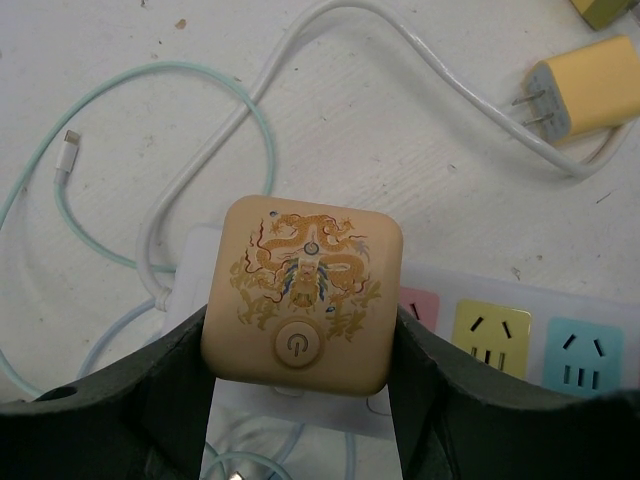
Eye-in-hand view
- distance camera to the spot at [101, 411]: 6.2 centimetres
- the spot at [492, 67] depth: 21.4 centimetres
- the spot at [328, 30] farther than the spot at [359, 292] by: 10.7 centimetres
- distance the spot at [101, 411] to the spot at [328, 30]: 21.5 centimetres
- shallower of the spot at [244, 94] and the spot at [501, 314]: The spot at [501, 314]
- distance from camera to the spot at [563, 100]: 18.5 centimetres
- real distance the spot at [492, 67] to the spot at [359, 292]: 17.4 centimetres
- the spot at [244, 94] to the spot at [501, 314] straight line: 17.1 centimetres
